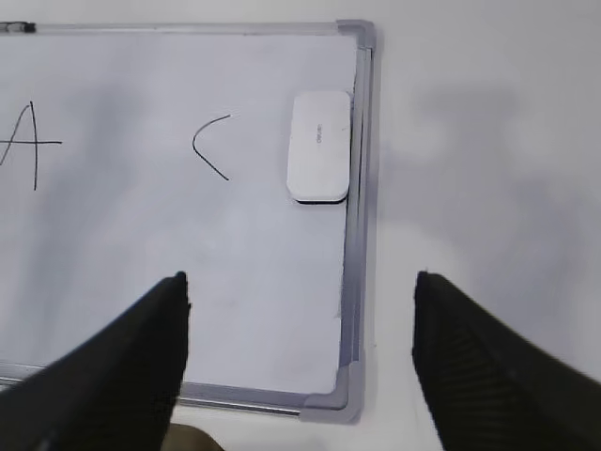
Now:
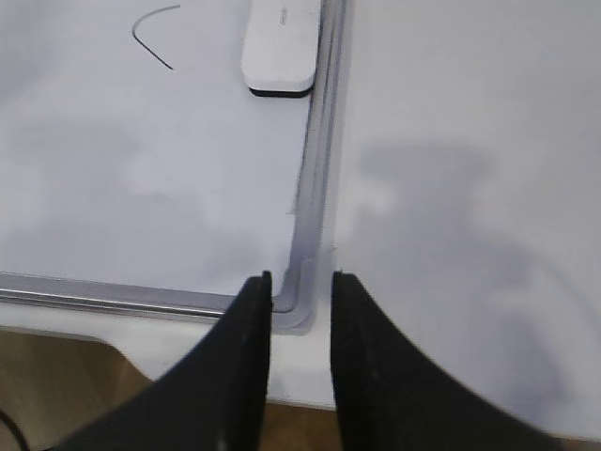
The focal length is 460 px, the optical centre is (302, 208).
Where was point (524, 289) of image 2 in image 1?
hidden
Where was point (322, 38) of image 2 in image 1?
[354, 142]
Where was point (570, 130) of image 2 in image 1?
[581, 222]
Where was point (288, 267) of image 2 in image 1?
[338, 368]
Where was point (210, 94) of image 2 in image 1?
[261, 203]
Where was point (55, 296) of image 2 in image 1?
hidden
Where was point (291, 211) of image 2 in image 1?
[338, 315]
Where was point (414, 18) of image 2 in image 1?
[436, 114]
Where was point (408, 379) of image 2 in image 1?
on the gripper
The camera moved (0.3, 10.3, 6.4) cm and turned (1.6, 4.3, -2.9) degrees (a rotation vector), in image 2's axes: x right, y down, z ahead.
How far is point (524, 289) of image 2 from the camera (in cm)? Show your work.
In image 1: hidden, so can't triangulate
Depth ≈ 32.0 cm
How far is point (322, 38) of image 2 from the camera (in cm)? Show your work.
In image 1: (354, 142)
Lens distortion: small
With the camera's turn undone = (354, 142) rotated by (-1.6, -4.3, 2.9) degrees = (322, 157)
Shift in y = 157 − 38 = 119 px
Pixels from centre = 157 − 208 = -51 px
Depth = (focal length × move down − pixels from centre × move ahead) ÷ shift = (460 × 10.3 − (-51) × 6.4) ÷ 119 = (4738 − (-326.4)) ÷ 119 = 5064.4 ÷ 119 = 42.6 cm
